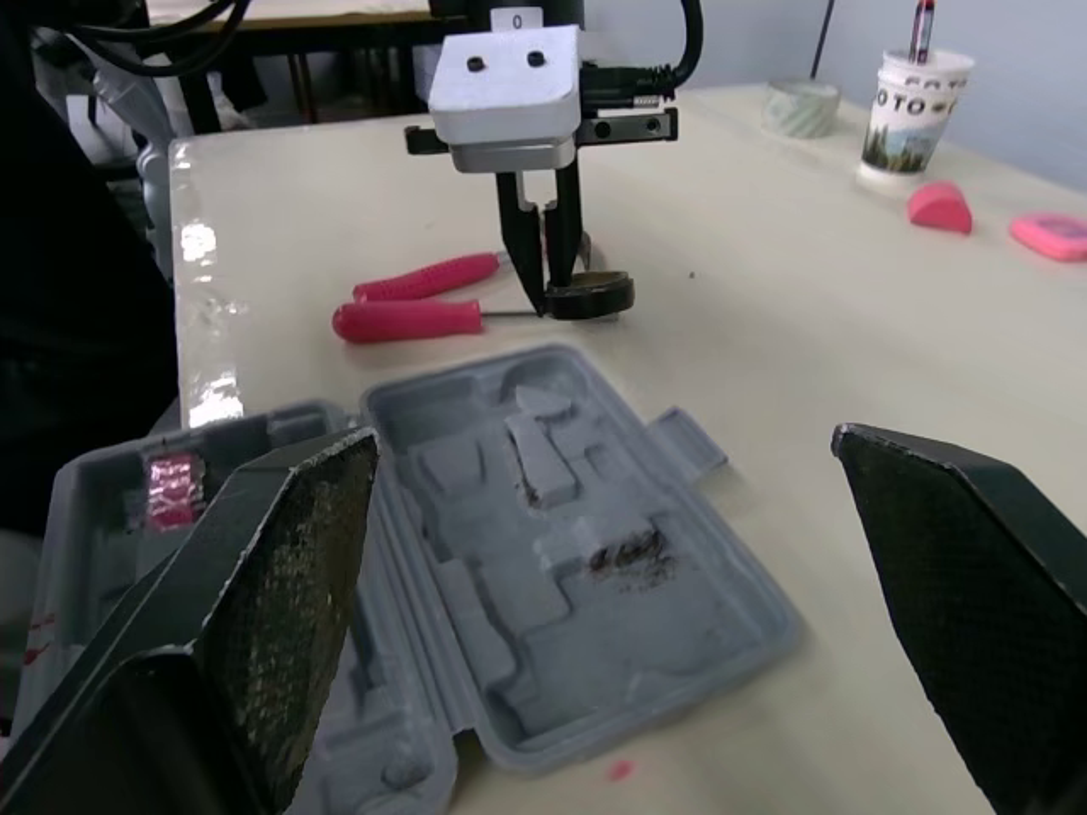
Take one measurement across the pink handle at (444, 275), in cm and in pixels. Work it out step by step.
Real size ≈ 9.5 cm
Endpoints: (358, 300), (497, 261)
Apparent size = √((497 − 358)² + (300 − 261)²) = 144 px
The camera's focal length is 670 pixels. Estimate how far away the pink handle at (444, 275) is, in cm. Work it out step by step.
Depth = focal length × real size / apparent size = 670 × 9.5 / 144 = 44.2 cm
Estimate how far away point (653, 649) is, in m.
0.241
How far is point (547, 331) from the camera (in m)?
0.398
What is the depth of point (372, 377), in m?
0.373
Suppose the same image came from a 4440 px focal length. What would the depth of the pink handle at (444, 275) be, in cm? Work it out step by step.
Depth = focal length × real size / apparent size = 4440 × 9.5 / 144 = 292.9 cm
